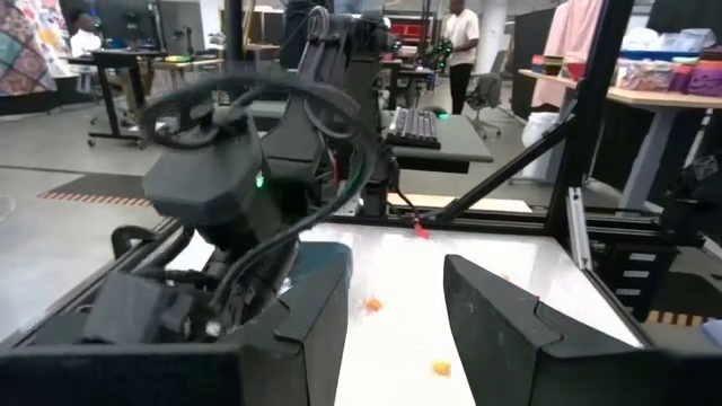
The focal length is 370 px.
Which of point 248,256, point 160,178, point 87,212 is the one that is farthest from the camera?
point 87,212

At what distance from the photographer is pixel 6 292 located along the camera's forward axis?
5.679ft

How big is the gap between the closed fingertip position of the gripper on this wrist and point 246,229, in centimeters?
14.4

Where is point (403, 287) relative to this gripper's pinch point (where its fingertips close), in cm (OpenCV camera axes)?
(4.8, 10.1, 43.6)

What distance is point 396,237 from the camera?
2.237ft

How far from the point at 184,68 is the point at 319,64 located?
15.109 ft

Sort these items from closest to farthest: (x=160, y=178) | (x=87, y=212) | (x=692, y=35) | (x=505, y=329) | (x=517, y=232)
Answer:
(x=505, y=329) → (x=160, y=178) → (x=517, y=232) → (x=692, y=35) → (x=87, y=212)

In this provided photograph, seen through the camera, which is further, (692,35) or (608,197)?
(608,197)

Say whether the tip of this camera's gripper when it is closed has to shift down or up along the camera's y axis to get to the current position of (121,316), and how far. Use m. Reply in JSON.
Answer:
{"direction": "down", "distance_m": 0.035}

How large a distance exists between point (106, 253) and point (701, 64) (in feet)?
10.874

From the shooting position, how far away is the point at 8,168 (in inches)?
125.62

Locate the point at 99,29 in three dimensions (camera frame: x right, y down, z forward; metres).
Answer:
(-2.570, -1.717, 3.512)

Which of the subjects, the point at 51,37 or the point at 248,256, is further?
the point at 51,37

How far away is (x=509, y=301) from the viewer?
7.5cm

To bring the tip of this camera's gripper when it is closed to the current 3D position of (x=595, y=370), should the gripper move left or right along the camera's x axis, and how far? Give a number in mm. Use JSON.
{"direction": "right", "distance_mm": 20}

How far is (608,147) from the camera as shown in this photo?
2554 millimetres

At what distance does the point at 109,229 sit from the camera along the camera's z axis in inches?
91.01

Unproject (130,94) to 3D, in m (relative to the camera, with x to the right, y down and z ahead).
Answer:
(-2.581, -1.239, 3.994)

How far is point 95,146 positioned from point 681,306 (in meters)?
5.020

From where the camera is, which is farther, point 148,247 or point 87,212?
point 87,212

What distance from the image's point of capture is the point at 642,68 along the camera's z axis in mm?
1910

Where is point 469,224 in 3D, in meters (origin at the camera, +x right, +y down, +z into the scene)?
(0.205, 0.036, 0.710)

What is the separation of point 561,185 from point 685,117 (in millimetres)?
2063

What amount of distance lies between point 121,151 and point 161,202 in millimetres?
4320

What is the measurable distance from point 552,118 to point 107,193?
3.706 metres

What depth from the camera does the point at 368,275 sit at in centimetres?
57.0

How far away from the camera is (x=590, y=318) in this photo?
49.6 cm
